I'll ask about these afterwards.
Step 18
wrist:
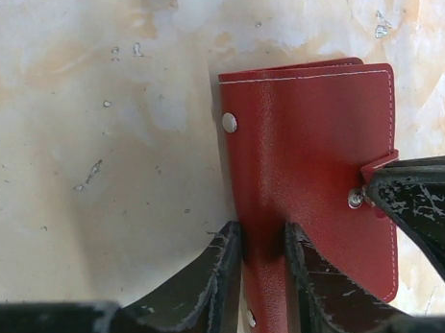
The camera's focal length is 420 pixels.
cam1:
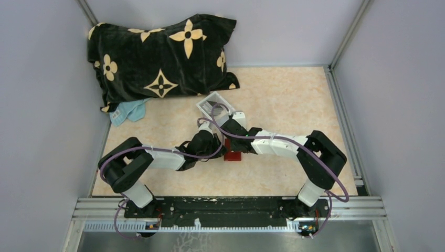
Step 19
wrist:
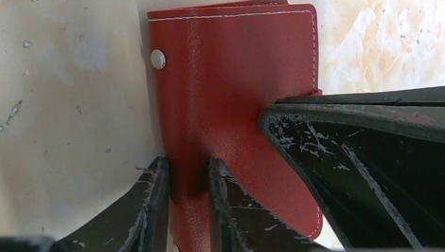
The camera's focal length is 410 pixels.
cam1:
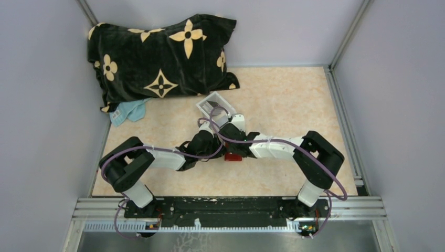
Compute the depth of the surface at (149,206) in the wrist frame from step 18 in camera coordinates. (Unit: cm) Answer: 13.7 centimeters.
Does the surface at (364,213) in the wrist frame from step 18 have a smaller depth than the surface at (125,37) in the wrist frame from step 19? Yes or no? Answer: No.
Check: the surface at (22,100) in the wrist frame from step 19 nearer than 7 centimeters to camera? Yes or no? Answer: No.
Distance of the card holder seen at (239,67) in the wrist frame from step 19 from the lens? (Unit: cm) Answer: 14.8 centimeters.
